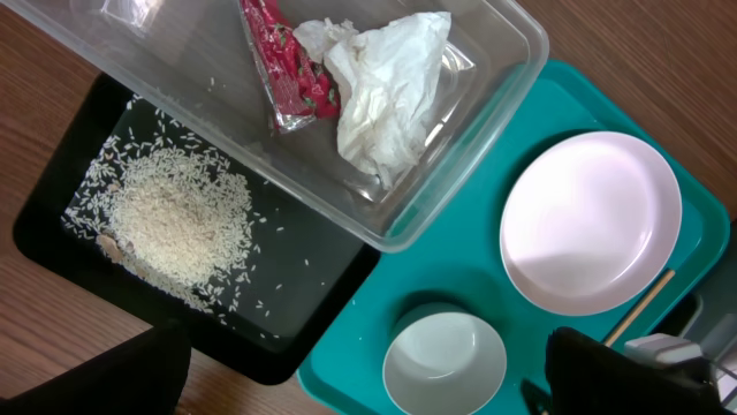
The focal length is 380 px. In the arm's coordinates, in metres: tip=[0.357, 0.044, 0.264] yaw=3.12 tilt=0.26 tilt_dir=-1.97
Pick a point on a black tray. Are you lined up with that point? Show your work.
Black tray: at (265, 362)
Spot straight below the gripper: (340, 184)
Gap right in the image ≈ -0.078 m
Gap up in the image ≈ -0.185 m
Image right, in the arm's axes = (cos(yaw), sin(yaw)) = (cos(3.12), sin(3.12)) = (-1.000, 0.022)
Image up, in the arm's axes = (-sin(yaw), cos(yaw)) = (-0.022, -1.000)
Move = gap right * image right + gap up * image up = -0.078 * (-1.000, 0.022) + (-0.185) * (-0.022, -1.000) = (0.082, 0.183) m
Goal = tip + move = (0.357, 0.044) + (0.082, 0.183) = (0.439, 0.227) m
Length of the move = sqrt(0.082^2 + 0.183^2) = 0.201 m
Lined up (within 0.02 m)? 0.201 >= 0.02, so no
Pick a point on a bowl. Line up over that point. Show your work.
Bowl: at (446, 353)
Spot straight below the gripper: (340, 184)
Gap right in the image ≈ 0.114 m
Gap up in the image ≈ -0.185 m
Image right, in the arm's axes = (cos(yaw), sin(yaw)) = (cos(3.12), sin(3.12)) = (-1.000, 0.022)
Image up, in the arm's axes = (-sin(yaw), cos(yaw)) = (-0.022, -1.000)
Move = gap right * image right + gap up * image up = 0.114 * (-1.000, 0.022) + (-0.185) * (-0.022, -1.000) = (-0.110, 0.188) m
Goal = tip + move = (0.357, 0.044) + (-0.110, 0.188) = (0.247, 0.232) m
Length of the move = sqrt((-0.110)^2 + 0.188^2) = 0.218 m
Lined up to begin with (within 0.02 m)? 0.218 >= 0.02, so no
